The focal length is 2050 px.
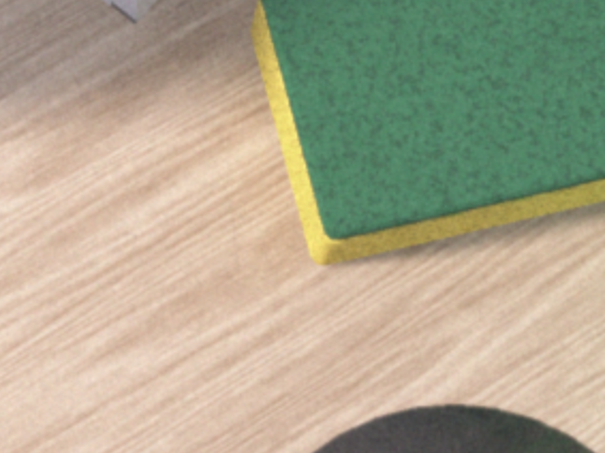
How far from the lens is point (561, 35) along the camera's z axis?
51.1cm

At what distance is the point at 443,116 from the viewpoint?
1.648 ft

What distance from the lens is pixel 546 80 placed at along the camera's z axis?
508 mm

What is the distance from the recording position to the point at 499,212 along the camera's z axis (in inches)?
20.25

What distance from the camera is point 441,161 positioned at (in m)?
0.499

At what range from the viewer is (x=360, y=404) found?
517 millimetres
